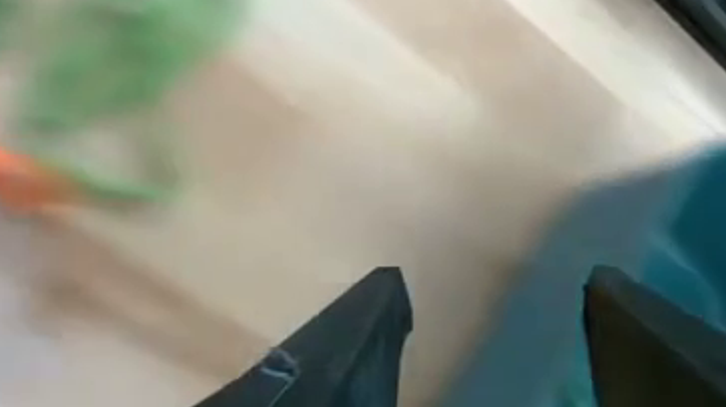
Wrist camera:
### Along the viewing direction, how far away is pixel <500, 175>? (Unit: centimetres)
I'd say 26 centimeters.

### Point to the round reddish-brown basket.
No round reddish-brown basket in view, so I can't say.

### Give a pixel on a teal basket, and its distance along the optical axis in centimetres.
<710, 295>, 29 centimeters

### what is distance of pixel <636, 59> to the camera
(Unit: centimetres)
28 centimeters.

